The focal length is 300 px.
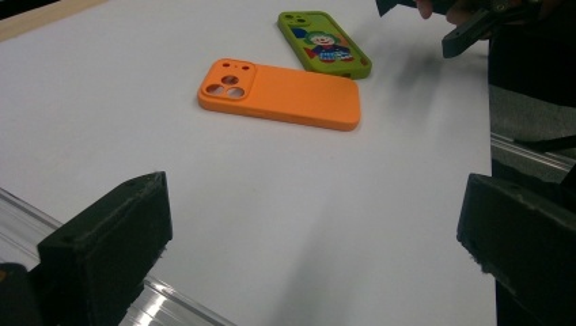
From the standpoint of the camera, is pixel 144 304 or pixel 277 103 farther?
pixel 277 103

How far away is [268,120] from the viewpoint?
27.1cm

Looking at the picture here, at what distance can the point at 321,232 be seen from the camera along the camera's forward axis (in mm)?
201

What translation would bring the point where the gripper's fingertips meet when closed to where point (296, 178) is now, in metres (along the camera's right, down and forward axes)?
(-0.003, 0.004, 0.117)

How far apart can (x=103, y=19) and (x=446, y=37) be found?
39.0cm

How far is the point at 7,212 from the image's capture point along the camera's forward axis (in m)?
0.188

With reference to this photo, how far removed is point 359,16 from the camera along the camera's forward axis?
0.444 metres

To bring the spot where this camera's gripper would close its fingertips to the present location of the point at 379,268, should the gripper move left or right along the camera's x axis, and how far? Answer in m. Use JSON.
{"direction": "right", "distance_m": 0.049}

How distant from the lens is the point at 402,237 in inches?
8.11

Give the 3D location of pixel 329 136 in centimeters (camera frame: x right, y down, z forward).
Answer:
(3.7, -2.4, 26.5)

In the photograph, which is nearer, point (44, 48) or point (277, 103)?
point (277, 103)

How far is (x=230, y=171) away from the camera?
0.227m

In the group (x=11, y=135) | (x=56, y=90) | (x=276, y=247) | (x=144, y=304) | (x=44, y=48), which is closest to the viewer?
(x=144, y=304)

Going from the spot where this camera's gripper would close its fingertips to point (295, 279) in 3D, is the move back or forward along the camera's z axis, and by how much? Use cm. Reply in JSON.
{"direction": "forward", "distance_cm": 6.5}

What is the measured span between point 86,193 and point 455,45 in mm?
309

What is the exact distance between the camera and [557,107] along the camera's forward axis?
1.660 m

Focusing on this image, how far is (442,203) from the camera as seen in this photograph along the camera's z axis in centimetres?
23.0

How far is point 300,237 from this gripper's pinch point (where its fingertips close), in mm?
94

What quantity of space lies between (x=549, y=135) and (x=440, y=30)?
1519 millimetres

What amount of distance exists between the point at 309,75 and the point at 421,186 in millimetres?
157

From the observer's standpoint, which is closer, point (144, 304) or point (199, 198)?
point (144, 304)

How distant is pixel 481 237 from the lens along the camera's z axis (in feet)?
0.257

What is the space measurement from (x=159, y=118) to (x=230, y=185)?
0.098m

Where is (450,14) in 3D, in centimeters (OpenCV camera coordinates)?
(16.8, -15.5, 30.4)

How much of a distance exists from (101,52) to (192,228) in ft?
0.818

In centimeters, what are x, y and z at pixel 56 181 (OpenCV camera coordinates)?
(-16.4, 1.3, 20.7)

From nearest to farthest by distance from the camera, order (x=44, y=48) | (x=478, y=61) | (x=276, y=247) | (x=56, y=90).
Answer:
(x=276, y=247) → (x=56, y=90) → (x=44, y=48) → (x=478, y=61)
